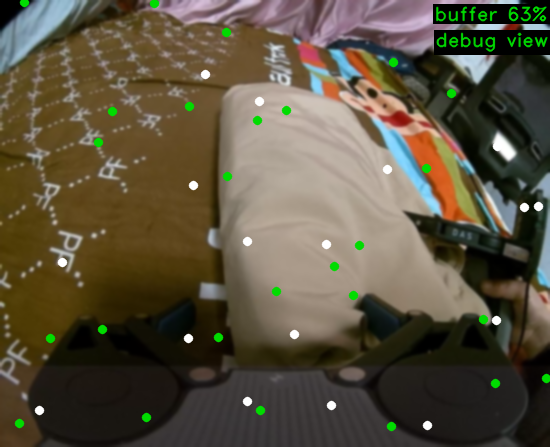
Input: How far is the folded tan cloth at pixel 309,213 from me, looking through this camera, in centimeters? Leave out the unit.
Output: 16
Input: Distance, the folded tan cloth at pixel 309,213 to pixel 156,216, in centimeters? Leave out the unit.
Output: 13
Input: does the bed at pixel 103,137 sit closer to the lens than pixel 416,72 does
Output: yes
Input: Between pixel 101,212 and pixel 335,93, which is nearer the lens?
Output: pixel 101,212
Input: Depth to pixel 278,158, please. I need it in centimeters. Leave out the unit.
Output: 18
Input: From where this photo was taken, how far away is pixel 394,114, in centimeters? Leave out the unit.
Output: 58
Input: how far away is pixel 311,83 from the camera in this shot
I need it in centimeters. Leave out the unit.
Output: 53
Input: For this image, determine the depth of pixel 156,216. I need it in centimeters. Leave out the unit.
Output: 20
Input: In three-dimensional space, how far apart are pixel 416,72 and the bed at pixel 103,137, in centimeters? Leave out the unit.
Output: 139
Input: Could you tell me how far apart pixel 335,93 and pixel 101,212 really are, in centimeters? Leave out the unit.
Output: 58
